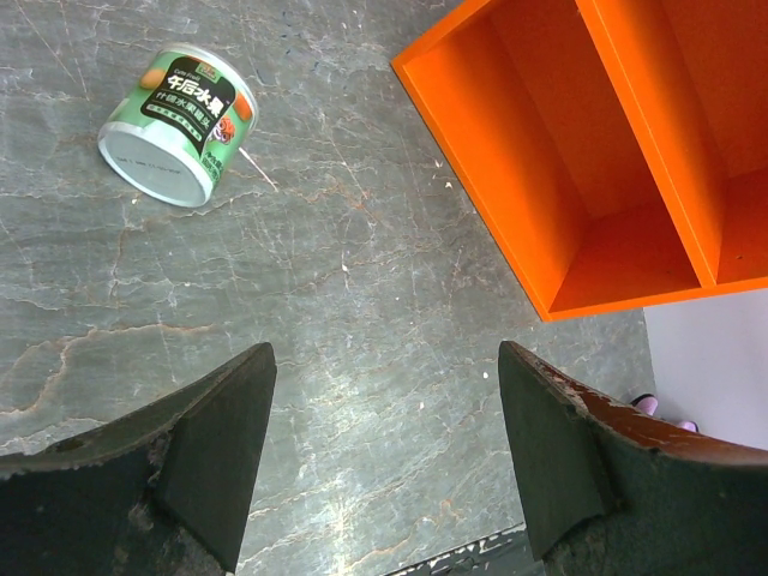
est. length of the green-labelled can - 9.3 centimetres
